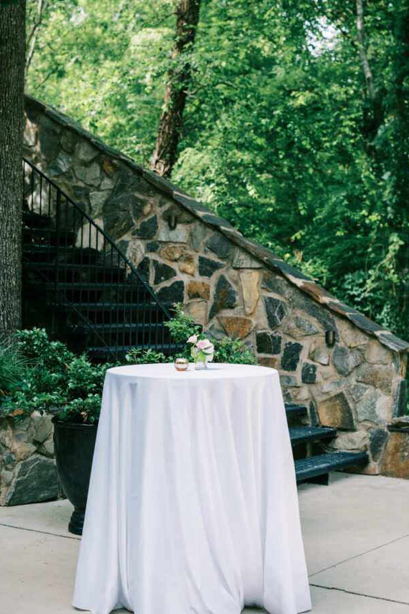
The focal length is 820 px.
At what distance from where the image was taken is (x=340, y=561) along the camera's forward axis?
461 cm

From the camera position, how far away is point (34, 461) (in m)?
5.79

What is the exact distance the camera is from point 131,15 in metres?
14.0

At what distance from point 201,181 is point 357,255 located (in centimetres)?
373

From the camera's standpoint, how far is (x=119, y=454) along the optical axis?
372 cm

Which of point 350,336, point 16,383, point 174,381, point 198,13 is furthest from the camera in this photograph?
point 198,13

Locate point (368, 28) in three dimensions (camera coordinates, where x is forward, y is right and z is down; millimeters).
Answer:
(14695, 2949, -5019)

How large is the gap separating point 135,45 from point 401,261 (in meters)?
5.53

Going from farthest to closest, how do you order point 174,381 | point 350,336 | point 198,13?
point 198,13 > point 350,336 > point 174,381

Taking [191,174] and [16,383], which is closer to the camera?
[16,383]

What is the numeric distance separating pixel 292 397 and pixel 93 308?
2.02m

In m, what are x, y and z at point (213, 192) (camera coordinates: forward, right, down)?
(11.40, 0.13, -1.59)

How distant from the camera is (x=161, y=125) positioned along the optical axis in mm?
11816

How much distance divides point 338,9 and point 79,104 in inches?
192

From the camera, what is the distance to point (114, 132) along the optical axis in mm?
15789

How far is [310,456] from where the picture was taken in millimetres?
7388

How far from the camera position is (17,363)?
630 cm

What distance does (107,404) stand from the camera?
382cm

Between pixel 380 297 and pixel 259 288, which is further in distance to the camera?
pixel 380 297

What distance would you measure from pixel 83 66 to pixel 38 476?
11.3 m

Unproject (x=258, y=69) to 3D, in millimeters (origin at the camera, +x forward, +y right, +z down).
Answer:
(15136, 999, -4401)

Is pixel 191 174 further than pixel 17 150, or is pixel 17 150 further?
pixel 191 174

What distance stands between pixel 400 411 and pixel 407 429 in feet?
0.79
